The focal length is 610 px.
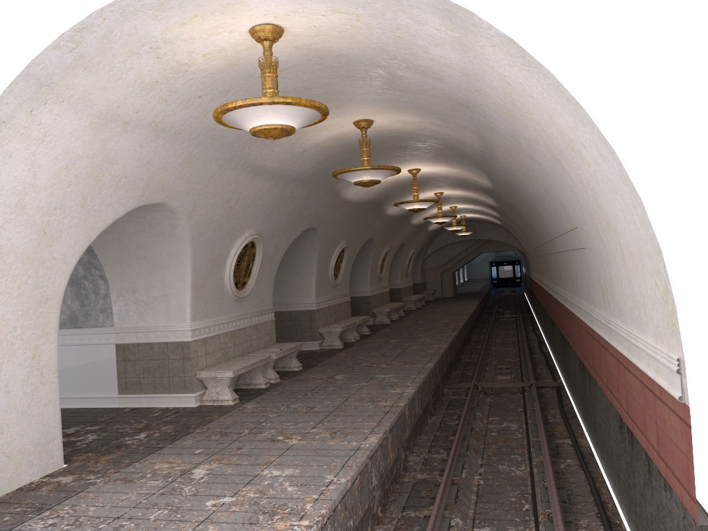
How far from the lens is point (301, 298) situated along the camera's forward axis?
49.2 ft

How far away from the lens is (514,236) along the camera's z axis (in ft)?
95.9

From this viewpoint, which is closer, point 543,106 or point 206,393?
point 543,106

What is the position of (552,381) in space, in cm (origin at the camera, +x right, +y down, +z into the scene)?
(463, 271, 1434)

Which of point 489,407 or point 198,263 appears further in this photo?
point 489,407

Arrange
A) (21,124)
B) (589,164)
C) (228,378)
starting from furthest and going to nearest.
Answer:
(228,378) → (21,124) → (589,164)

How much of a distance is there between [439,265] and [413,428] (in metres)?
24.2

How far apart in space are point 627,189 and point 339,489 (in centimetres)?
333

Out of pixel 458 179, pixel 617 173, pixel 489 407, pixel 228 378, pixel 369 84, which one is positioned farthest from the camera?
pixel 458 179

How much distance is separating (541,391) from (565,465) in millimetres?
4560

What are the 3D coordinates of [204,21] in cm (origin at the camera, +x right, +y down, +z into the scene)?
(-122, -200, 501)

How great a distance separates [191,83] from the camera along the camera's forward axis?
6.03 m

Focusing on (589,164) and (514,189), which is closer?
(589,164)

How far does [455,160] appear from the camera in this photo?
1167cm

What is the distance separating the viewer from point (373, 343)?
15.3 meters

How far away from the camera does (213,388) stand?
9.16 meters

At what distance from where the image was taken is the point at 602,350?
688cm

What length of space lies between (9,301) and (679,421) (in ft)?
18.5

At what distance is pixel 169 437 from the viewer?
24.2ft

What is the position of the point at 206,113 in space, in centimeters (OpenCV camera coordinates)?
(-163, -168, 677)

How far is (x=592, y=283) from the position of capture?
277 inches

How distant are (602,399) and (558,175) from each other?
11.1ft

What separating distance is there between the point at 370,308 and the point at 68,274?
48.4 ft
